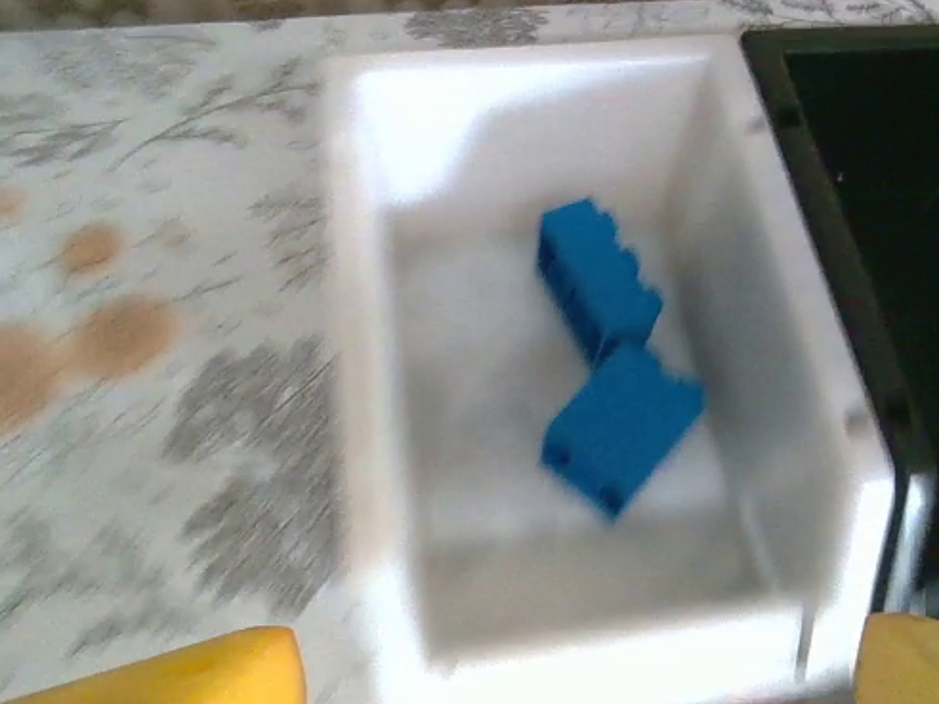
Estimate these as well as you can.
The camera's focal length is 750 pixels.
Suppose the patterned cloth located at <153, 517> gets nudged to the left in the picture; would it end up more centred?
no
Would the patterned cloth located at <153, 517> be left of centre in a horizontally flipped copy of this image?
no
